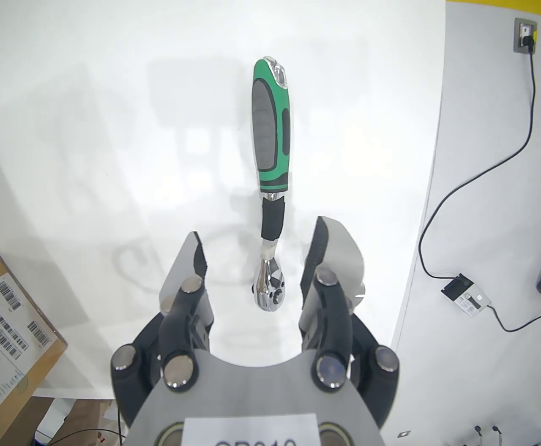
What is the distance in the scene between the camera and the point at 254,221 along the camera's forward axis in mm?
193

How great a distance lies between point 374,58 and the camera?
142 millimetres

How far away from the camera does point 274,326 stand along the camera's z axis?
251mm

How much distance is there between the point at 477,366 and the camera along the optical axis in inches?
50.17

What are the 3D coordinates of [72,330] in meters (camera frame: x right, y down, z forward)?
(-0.229, 0.131, 0.241)

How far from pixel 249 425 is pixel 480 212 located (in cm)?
124.7

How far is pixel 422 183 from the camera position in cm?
18.3

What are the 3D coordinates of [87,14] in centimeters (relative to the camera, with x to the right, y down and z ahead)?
(-11.9, -14.5, 12.3)

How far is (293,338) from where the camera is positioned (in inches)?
10.26

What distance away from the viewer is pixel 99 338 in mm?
248

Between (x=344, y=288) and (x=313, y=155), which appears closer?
(x=344, y=288)

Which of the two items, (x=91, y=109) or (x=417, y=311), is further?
(x=417, y=311)

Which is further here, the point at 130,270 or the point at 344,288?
the point at 130,270

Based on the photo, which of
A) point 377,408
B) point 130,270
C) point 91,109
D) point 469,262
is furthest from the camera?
point 469,262

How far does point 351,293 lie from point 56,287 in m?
0.291

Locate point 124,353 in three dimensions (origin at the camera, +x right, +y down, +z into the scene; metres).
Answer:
(-0.048, 0.046, 0.071)

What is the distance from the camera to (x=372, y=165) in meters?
0.175

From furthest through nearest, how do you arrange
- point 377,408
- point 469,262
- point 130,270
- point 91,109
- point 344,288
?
point 469,262, point 130,270, point 91,109, point 344,288, point 377,408

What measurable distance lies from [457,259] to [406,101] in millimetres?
1148

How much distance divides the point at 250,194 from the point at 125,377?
5.62 inches

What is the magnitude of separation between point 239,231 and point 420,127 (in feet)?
0.604

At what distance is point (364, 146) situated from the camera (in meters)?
0.168

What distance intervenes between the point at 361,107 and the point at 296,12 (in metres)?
0.081
